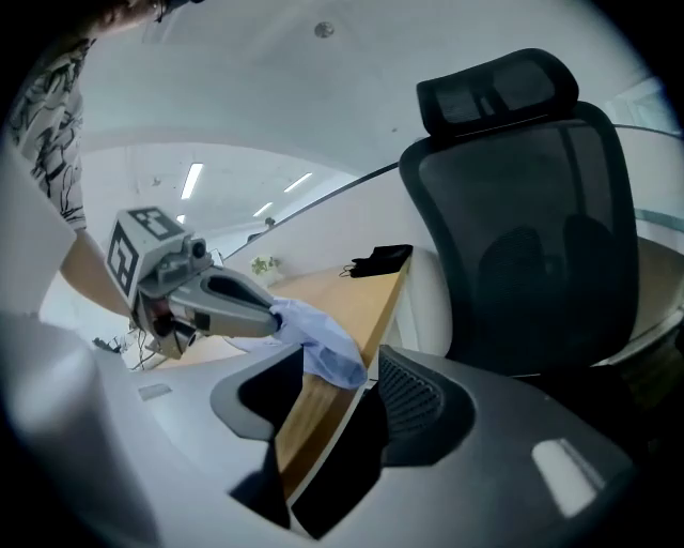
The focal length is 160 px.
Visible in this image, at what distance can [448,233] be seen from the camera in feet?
0.89

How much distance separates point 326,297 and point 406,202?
326 mm

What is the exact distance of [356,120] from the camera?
9.454 feet

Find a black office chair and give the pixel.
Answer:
[534,214]

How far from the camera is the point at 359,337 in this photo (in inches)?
6.55

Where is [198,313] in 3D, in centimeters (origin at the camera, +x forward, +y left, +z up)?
(10.6, 12.0, -3.8)

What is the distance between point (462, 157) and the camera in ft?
0.76

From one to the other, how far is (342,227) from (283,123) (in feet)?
7.06

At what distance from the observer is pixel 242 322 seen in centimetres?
12.2

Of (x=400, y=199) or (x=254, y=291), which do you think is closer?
(x=254, y=291)

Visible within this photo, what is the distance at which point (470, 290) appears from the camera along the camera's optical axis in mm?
251

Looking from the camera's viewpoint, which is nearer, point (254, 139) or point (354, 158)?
point (254, 139)

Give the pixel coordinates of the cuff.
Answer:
(320, 338)

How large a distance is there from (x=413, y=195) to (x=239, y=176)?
5.30 m

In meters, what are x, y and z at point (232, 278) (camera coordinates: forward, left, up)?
(0.165, 0.125, -0.013)

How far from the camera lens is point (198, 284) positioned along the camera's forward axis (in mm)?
125

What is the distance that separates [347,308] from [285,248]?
1.741 feet

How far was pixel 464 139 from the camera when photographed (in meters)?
0.22

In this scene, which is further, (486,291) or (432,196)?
(432,196)
